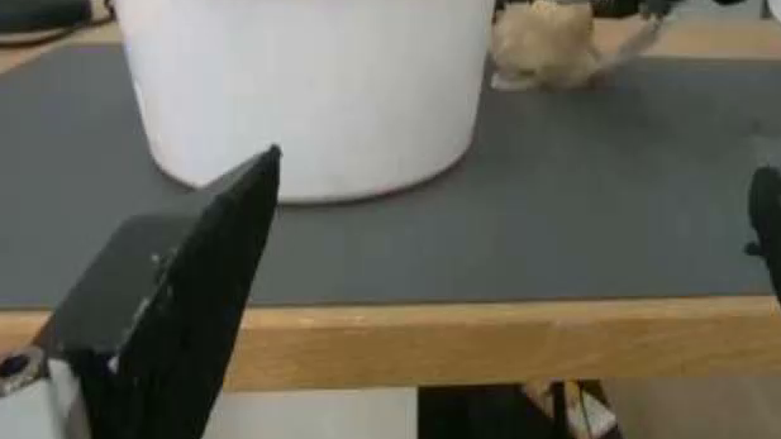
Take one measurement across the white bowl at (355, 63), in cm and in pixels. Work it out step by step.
True span ≈ 18.1 cm
Edge pixels: (129, 63), (484, 63)
Apparent span = 484 - 129 = 355 px
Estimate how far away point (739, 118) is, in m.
0.472
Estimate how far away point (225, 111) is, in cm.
28.6
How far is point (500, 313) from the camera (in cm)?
25.3
